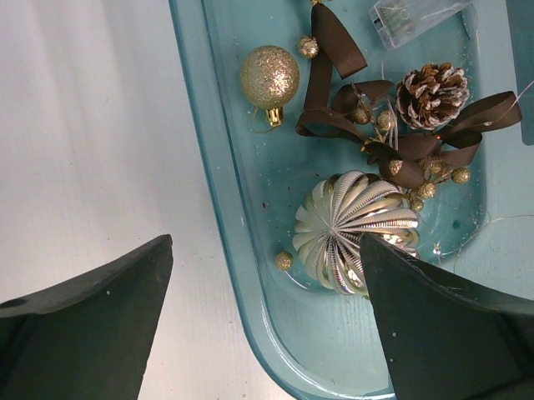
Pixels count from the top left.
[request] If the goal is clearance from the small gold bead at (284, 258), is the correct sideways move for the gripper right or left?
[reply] left
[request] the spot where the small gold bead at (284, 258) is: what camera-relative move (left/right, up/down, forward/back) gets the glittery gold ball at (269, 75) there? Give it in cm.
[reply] 1.1 cm to the right / 11.5 cm down / 3.9 cm forward
